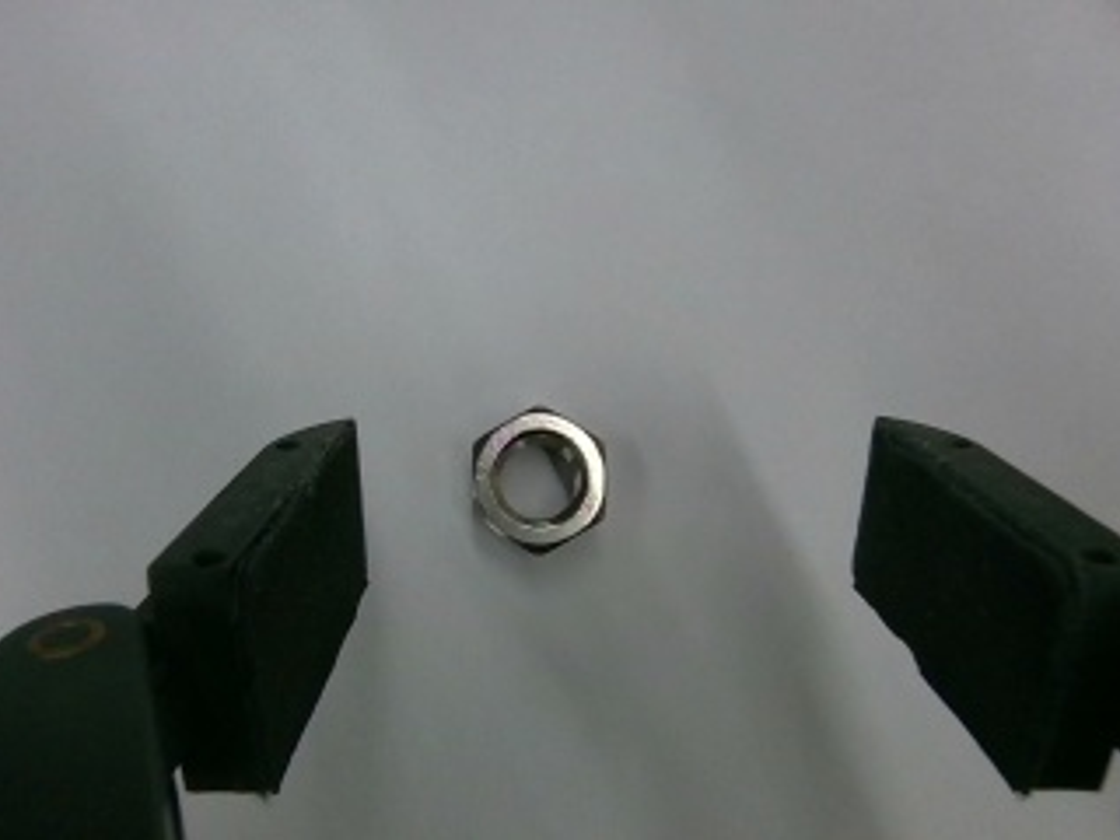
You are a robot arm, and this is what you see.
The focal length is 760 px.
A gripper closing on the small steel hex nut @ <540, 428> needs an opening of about two centimetres.
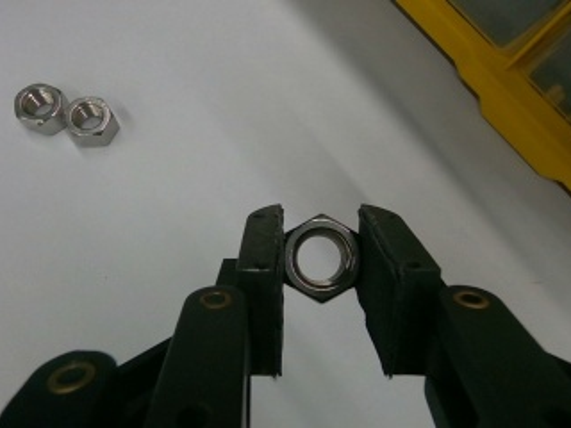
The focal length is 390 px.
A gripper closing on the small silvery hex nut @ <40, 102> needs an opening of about two centimetres.
